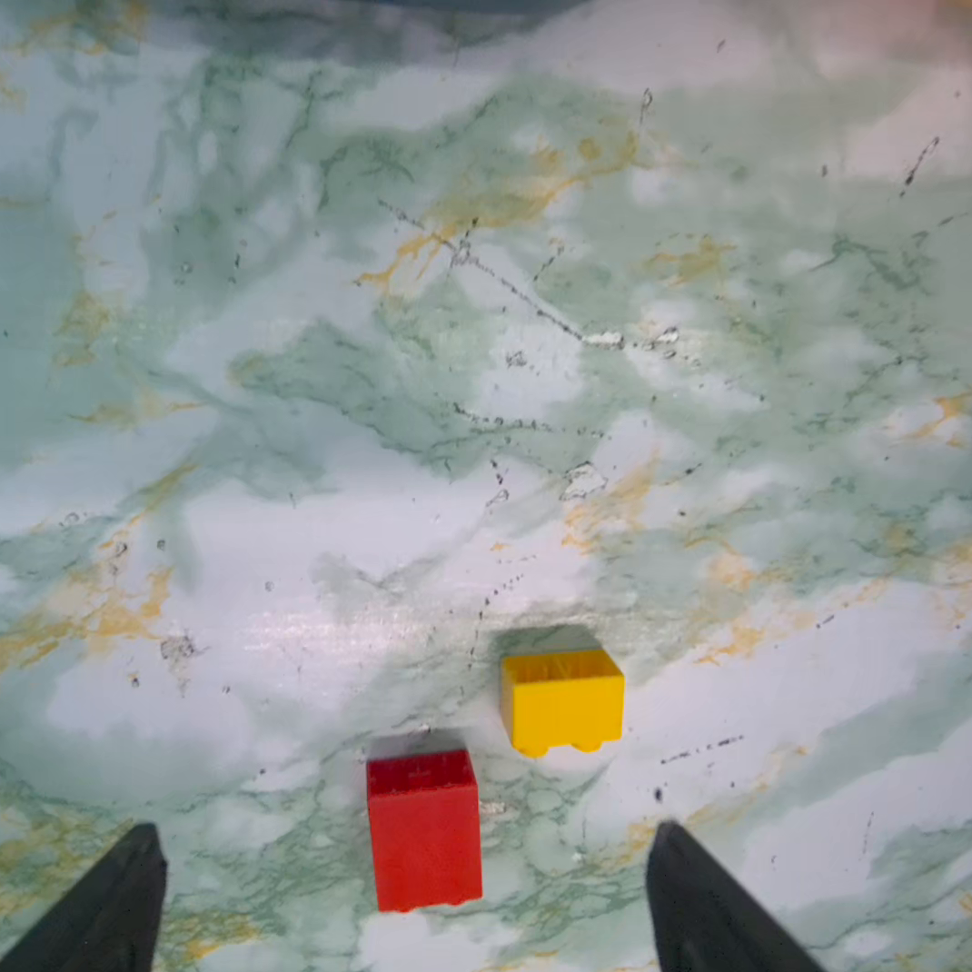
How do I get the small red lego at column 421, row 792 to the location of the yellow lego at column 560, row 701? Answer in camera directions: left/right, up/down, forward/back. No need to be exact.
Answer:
right by 4 cm, up by 3 cm, back by 0 cm
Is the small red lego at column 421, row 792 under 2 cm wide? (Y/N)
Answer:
N
